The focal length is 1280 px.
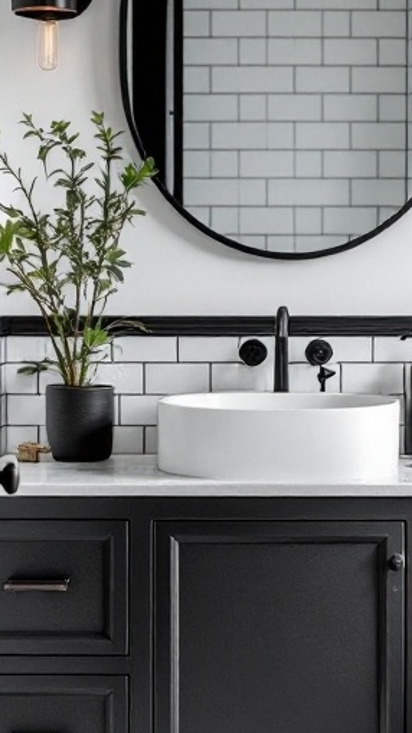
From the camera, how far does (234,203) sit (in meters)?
2.95

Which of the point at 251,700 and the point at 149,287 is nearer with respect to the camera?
the point at 251,700

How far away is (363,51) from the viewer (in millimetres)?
2917

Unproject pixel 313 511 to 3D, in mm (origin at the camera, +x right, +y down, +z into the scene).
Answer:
(211, 285, 2515)

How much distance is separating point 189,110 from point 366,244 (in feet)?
1.69

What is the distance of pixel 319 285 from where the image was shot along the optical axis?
9.78 ft

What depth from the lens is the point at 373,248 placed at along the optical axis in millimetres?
2967

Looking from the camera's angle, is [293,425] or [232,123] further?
[232,123]

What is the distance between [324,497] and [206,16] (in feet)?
3.82

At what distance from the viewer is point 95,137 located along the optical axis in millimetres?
2972

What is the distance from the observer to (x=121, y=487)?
253 centimetres

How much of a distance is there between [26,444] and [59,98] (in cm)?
81

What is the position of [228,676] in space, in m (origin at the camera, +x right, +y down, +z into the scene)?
(0.04, 0.61, 2.54)

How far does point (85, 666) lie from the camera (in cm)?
256

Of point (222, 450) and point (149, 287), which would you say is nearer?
point (222, 450)

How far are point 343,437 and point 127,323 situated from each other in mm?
687

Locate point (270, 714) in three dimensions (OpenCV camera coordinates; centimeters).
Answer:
(13, 68, 254)

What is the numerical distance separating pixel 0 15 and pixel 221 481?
1267 millimetres

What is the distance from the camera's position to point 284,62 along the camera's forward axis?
9.62 ft

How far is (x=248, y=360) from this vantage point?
2.95 metres

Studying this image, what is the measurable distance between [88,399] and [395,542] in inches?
28.9
